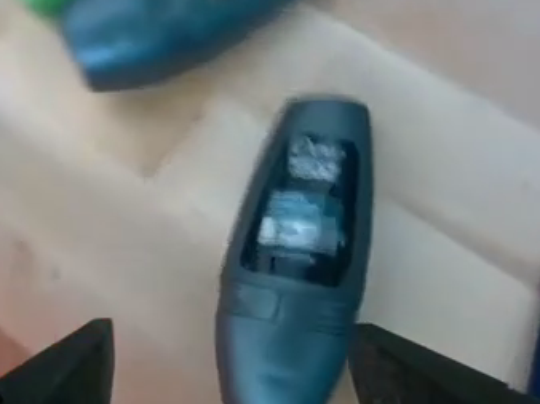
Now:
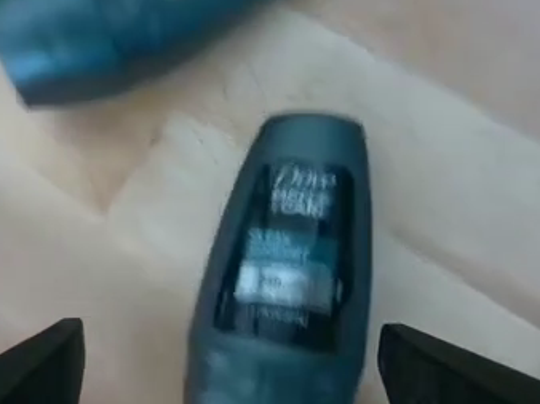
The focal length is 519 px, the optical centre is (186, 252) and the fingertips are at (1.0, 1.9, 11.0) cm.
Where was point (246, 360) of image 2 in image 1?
[266, 291]
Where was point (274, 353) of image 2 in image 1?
[288, 286]
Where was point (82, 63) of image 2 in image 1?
[137, 54]
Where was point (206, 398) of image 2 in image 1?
[234, 321]
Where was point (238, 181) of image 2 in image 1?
[263, 151]
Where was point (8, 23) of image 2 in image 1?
[80, 22]
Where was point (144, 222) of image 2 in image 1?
[184, 186]
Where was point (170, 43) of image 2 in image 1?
[210, 38]
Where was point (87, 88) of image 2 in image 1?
[140, 75]
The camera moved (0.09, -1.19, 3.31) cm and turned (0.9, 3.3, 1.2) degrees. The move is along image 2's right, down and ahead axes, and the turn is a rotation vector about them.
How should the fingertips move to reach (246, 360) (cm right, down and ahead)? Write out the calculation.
Same point in image 1: (266, 291)
Lens distortion: small
With the camera's turn undone = (266, 291) rotated by (-0.9, -3.3, -1.2) degrees = (237, 298)
Shift in y = 298 - 360 = -62 px
Pixels from centre = 298 - 252 = 46 px
Depth = (focal length · move down - pixels from centre · move ahead) / shift = (519 · (-1.19) - 46 · 3.31) / (-62) = (-617.61 - 152.26) / (-62) = -769.87 / (-62) = 12.4 cm
Right of the camera = (x - centre x) · depth / focal length = (246 - 186) · 12.4 / 519 = 1.4 cm
Down from the camera = (y - centre y) · depth / focal length = (360 - 252) · 12.4 / 519 = 2.6 cm
Offset = (right, down, depth) - fingertips = (1.4, 2.6, 12.4) - (1.0, 1.9, 11.0) = (0.4, 0.7, 1.4) cm
If I closed now, would that point be between the fingertips? maybe
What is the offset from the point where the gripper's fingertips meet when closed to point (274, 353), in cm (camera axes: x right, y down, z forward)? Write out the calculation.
Same point in image 1: (288, 286)
Lens distortion: small
With the camera's turn undone = (288, 286) rotated by (-0.9, -3.3, -1.2) degrees = (258, 292)
Shift in y = 292 - 353 = -61 px
Pixels from centre = 292 - 252 = 40 px
Depth = (focal length · move down - pixels from centre · move ahead) / shift = (519 · (-1.19) - 40 · 3.31) / (-61) = (-617.61 - 132.4) / (-61) = -750.01 / (-61) = 12.3 cm
Right of the camera = (x - centre x) · depth / focal length = (274 - 186) · 12.3 / 519 = 2.1 cm
Down from the camera = (y - centre y) · depth / focal length = (353 - 252) · 12.3 / 519 = 2.4 cm
Offset = (right, down, depth) - fingertips = (2.1, 2.4, 12.3) - (1.0, 1.9, 11.0) = (1.1, 0.5, 1.3) cm
If I closed now, would that point be between the fingertips? maybe
